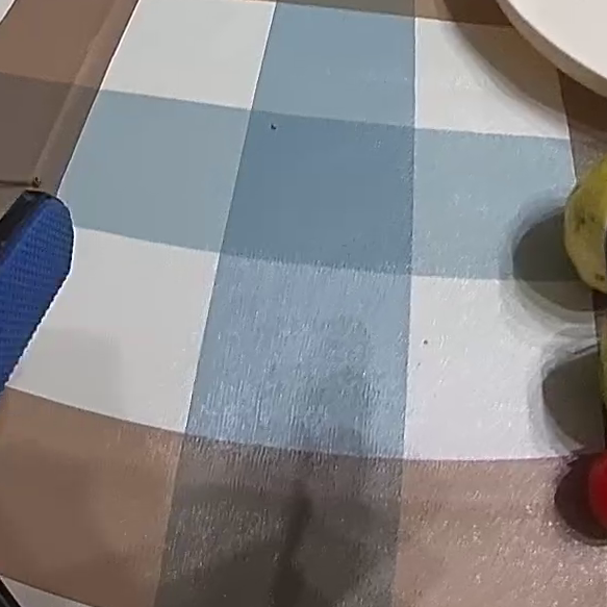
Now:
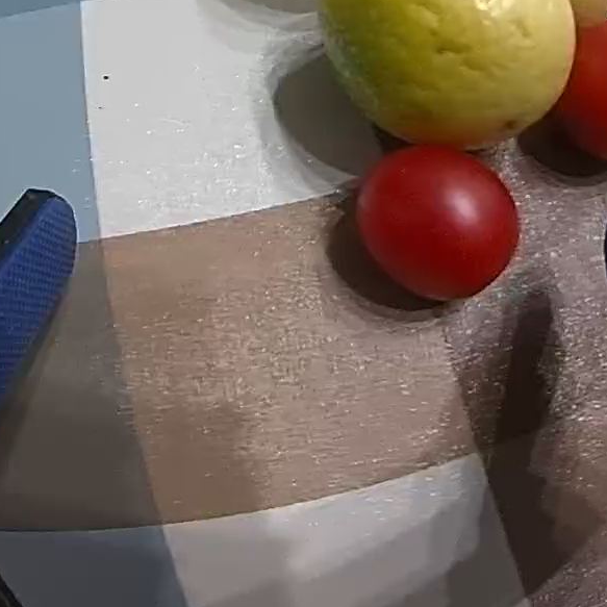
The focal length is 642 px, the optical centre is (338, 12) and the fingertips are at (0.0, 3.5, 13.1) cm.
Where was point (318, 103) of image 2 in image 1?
[572, 393]
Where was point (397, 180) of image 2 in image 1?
out of view
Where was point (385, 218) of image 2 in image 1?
out of view
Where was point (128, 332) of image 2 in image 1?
[406, 522]
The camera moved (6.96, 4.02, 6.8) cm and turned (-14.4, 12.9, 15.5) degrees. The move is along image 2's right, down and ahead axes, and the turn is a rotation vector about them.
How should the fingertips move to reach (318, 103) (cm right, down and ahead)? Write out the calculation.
Match in image 1: (572, 393)
Lens distortion: too large to triangulate
Estimated depth ≈ 17.0 cm
Right of the camera = (x − centre x) × depth / focal length = (318 − 338) × 17.0 / 642 = -0.5 cm
Down from the camera = (y − centre y) × depth / focal length = (103 − 12) × 17.0 / 642 = 2.4 cm
From the fingertips = (right, down, depth) − fingertips = (-0.5, 2.4, 17.0) − (0.0, 3.5, 13.1) = (-0.5, -1.1, 3.9) cm
Between the fingers? no
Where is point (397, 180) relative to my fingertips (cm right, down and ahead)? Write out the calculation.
Match in image 1: out of view, so can't triangulate
Estimated depth ≈ 13.4 cm
Right of the camera = (x − centre x) × depth / focal length = (397 − 338) × 13.4 / 642 = 1.2 cm
Down from the camera = (y − centre y) × depth / focal length = (180 − 12) × 13.4 / 642 = 3.5 cm
From the fingertips = (right, down, depth) − fingertips = (1.2, 3.5, 13.4) − (0.0, 3.5, 13.1) = (1.2, 0.0, 0.3) cm
Between the fingers? yes
